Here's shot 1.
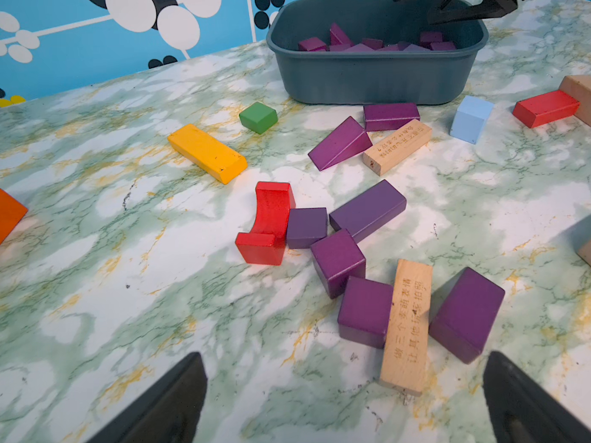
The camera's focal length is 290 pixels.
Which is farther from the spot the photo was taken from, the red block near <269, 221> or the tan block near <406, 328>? red block
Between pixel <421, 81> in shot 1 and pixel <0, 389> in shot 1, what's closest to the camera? pixel <0, 389> in shot 1
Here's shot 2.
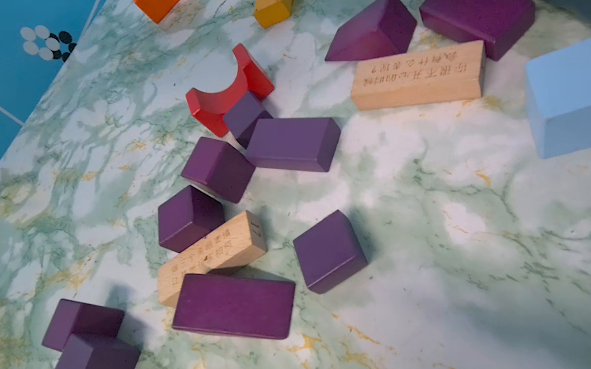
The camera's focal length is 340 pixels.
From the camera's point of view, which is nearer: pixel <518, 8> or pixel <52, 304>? pixel <518, 8>
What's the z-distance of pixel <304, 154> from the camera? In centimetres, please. 21.0
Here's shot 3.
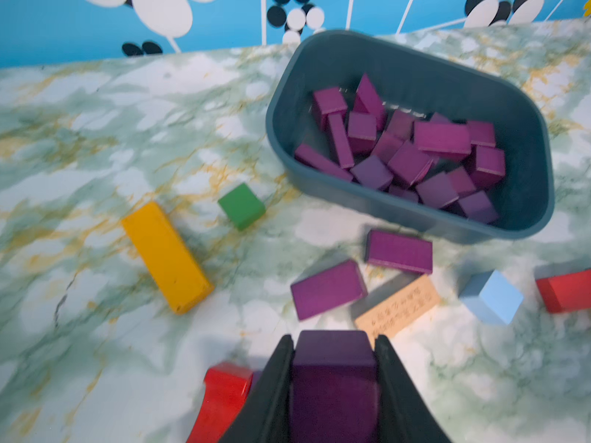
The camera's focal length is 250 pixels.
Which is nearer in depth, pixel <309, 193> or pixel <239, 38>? pixel <309, 193>
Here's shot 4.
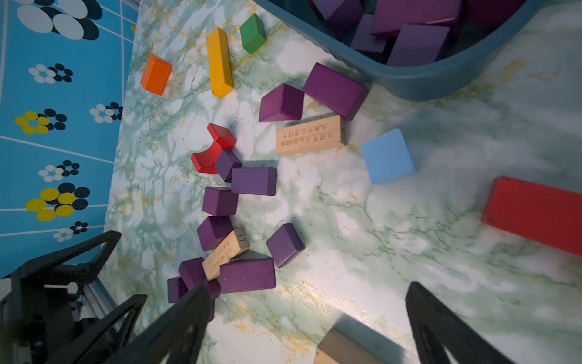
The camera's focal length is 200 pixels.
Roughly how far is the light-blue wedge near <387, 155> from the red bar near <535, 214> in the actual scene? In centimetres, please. 8.4
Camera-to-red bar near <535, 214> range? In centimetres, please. 11.4
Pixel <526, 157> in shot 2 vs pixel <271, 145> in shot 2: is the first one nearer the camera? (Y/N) Y
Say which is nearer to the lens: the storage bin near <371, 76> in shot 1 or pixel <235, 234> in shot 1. pixel <235, 234> in shot 1
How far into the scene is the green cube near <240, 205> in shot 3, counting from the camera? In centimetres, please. 23.2
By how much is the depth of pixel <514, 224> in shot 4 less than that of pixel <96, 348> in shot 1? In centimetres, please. 10.1
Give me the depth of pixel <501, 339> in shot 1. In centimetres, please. 17.2
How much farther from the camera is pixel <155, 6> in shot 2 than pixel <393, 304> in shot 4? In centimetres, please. 29.2
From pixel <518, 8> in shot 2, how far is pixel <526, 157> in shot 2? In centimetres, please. 7.7
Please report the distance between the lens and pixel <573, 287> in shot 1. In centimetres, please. 17.9
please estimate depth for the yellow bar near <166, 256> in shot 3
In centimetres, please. 21.8
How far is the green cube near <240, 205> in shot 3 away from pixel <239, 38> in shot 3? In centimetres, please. 22.8
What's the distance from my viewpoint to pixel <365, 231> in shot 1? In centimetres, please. 22.5
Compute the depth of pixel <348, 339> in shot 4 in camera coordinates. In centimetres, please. 17.3
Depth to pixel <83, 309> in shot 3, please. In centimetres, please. 22.3
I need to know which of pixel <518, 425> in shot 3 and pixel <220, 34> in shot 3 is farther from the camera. pixel <220, 34> in shot 3
